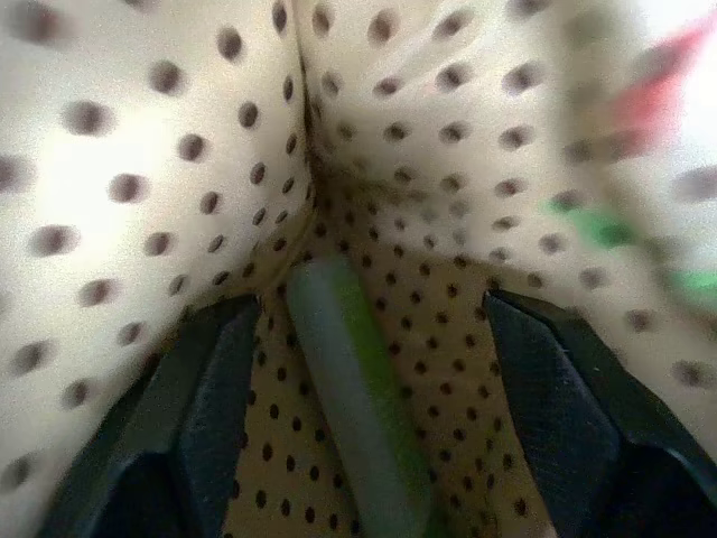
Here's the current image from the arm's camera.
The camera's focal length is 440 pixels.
Quick one: depth of the spot at pixel 421,325? 133 mm
Distance from the spot at pixel 551,131 to the spot at pixel 343,87? 39 mm
If I drew a straight line from the spot at pixel 701,376 to the spot at pixel 289,276, how long would it be? 98 mm
how much deeper in the frame is the spot at pixel 289,276 than the spot at pixel 411,184 31 mm
